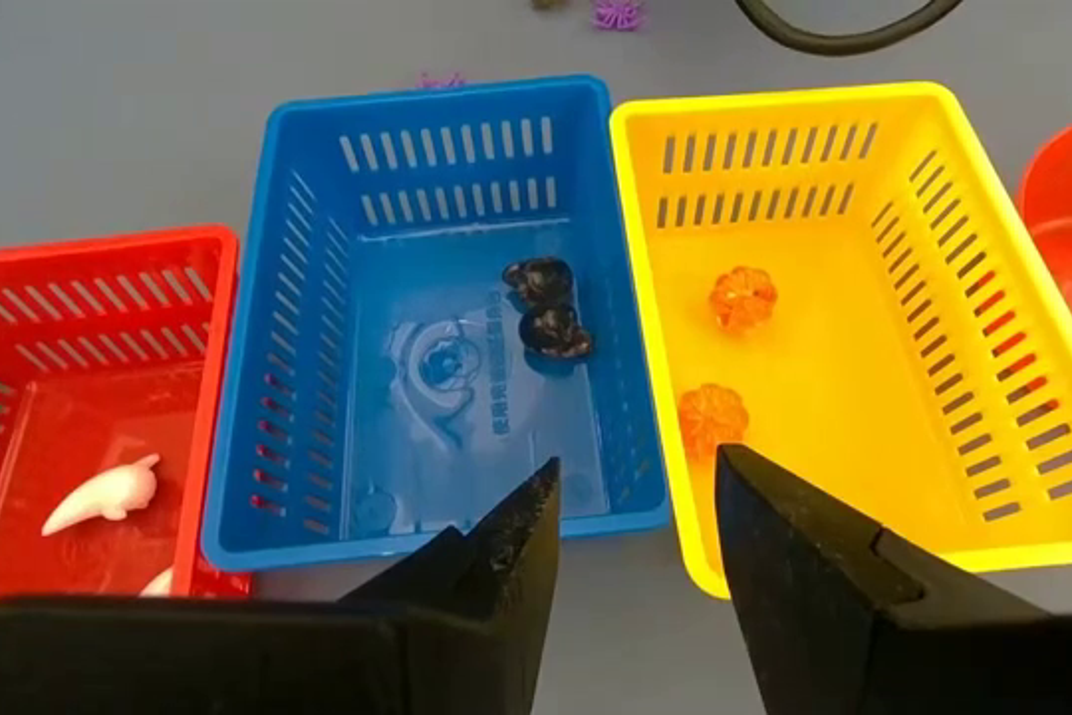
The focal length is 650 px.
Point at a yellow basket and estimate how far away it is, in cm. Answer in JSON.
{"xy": [918, 378], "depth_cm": 21.8}
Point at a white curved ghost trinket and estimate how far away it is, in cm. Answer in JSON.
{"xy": [118, 489], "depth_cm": 19.8}
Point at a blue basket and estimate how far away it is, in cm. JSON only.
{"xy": [392, 418], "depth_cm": 22.0}
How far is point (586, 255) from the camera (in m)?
0.234
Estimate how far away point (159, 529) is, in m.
0.203
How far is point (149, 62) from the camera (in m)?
0.308
